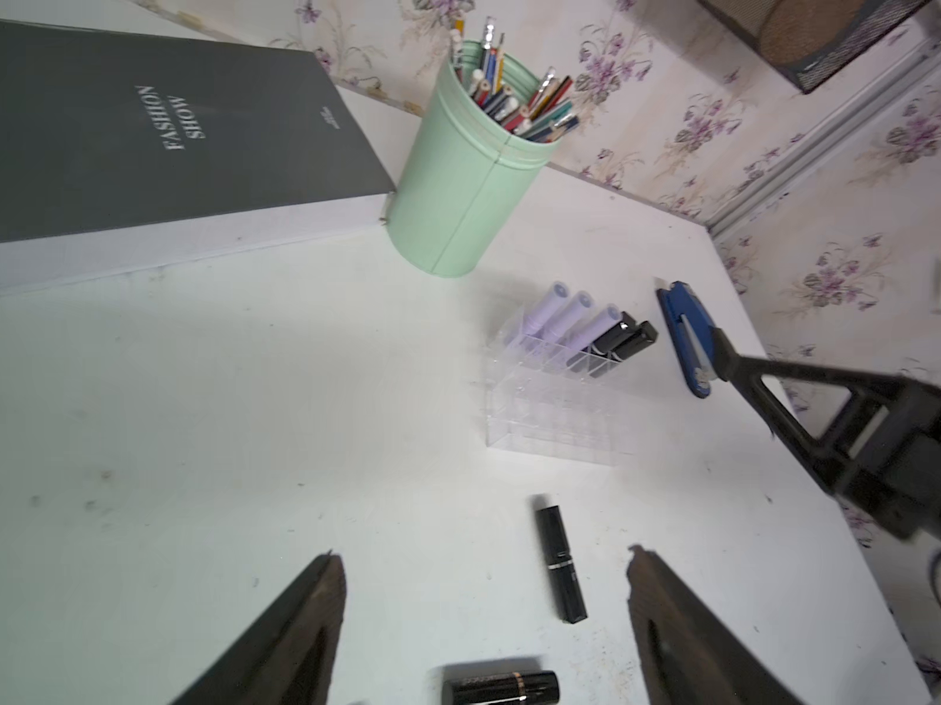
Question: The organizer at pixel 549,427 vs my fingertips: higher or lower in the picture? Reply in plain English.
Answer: The organizer at pixel 549,427 is higher in the picture.

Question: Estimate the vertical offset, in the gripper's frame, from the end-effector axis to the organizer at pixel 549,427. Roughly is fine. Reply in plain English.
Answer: In the gripper's frame, the vertical correction needed to align with the organizer at pixel 549,427 is 6in down.

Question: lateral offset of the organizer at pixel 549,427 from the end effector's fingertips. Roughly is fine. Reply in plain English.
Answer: The arm's lateral step to align the jaws with the organizer at pixel 549,427 is 2in right.

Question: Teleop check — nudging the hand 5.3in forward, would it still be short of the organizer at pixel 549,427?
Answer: Yes

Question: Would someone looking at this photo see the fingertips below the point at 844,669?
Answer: No.

